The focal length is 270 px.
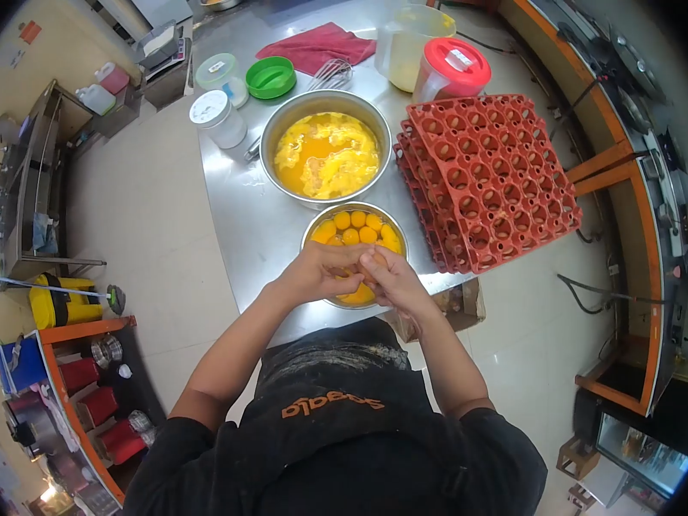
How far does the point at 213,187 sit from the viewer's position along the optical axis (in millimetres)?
560

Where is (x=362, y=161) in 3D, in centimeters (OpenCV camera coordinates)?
(3.7, -19.2, 50.4)

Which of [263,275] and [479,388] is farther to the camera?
[263,275]

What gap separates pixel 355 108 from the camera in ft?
1.502

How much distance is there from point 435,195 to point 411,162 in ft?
0.290

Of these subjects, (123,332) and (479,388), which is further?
(123,332)

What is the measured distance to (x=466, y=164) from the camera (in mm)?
361

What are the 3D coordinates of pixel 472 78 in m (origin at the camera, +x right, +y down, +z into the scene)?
(0.226, -0.314, 0.343)

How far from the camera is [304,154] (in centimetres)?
50.3

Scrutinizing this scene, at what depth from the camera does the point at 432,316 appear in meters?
0.368

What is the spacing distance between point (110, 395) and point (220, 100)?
87.26 inches

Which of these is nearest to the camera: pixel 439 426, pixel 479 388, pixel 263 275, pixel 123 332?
pixel 439 426

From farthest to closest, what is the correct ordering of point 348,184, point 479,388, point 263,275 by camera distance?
point 263,275 → point 348,184 → point 479,388

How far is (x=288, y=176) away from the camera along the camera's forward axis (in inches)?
19.58

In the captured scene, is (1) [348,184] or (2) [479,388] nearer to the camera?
(2) [479,388]

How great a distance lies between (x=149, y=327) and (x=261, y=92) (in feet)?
5.943

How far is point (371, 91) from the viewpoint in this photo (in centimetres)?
59.4

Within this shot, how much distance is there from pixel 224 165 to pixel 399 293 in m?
0.494

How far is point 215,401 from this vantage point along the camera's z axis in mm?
319

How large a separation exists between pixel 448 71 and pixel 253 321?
1.695 feet

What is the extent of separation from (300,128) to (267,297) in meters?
0.364

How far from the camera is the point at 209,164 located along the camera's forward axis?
1.853 ft

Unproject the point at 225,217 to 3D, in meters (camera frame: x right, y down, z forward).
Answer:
(-0.269, -0.093, 0.555)
